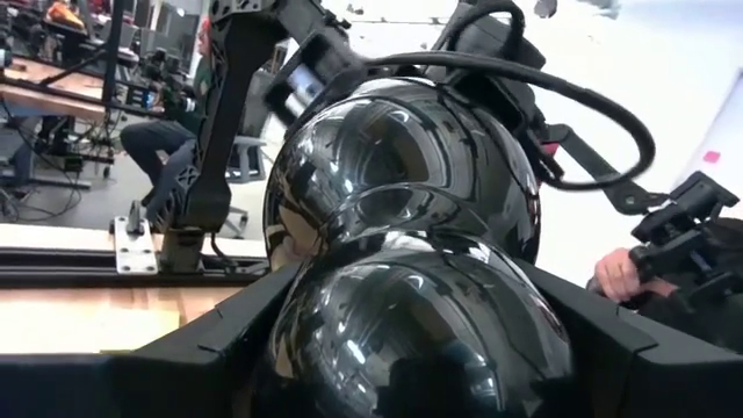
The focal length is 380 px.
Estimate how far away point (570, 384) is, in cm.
6.4
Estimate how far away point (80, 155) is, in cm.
259.7
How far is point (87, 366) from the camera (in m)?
0.035
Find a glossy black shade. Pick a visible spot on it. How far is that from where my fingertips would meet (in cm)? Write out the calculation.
Where the fingertips would meet: pixel (408, 277), depth ≈ 11.0 cm
Glossy black shade: pixel (419, 331), depth ≈ 6.4 cm
Forward = object depth - fingertip depth = 6.4 - 11.0 = -4.6 cm
Right of the fingertips ≈ -0.2 cm
Down from the fingertips ≈ 0.1 cm
Distance = √(forward² + right² + down²) = √((-4.6)² + (-0.2)² + 0.1²) = 4.6 cm
